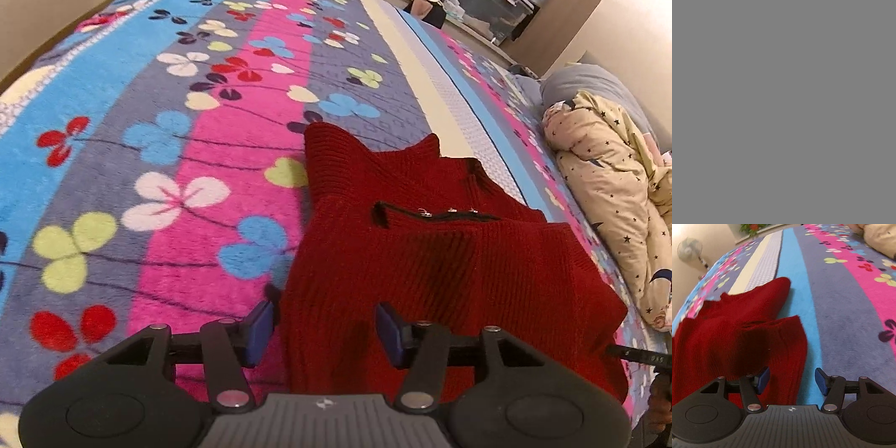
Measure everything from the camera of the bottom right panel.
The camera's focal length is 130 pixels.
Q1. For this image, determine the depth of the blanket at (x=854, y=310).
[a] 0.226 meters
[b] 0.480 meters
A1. a

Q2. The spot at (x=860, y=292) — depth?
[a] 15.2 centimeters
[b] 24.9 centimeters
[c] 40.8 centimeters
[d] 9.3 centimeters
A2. b

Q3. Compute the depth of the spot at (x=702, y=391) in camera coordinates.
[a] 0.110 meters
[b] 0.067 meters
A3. b

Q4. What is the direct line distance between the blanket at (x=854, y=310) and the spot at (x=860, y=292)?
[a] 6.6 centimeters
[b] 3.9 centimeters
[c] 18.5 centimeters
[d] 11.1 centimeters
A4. a

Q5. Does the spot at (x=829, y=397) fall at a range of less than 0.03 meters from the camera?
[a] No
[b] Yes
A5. a

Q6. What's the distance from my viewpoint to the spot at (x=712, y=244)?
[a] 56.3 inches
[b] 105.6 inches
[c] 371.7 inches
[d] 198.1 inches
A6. a

